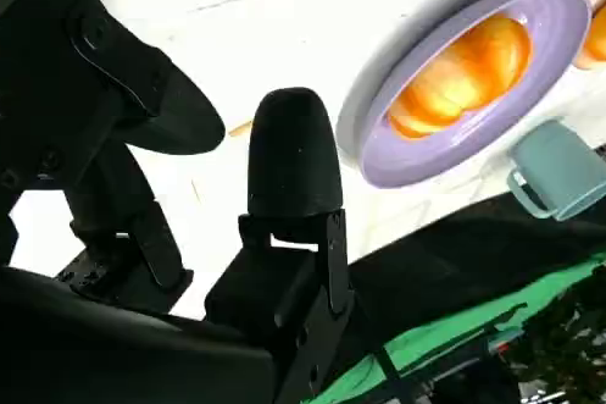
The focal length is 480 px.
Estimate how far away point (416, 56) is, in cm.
29.8
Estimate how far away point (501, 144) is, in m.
0.54
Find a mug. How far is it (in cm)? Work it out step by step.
Location: (567, 175)
Edge pixels: (520, 140), (587, 206)
Span in the image = sqrt((587 - 520)**2 + (206 - 140)**2) = 94 px
Real span ~ 11.1 cm
Depth = focal length * real span / span in the image = 480 * 11.1 / 94 = 56.7 cm
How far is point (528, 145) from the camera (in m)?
0.55
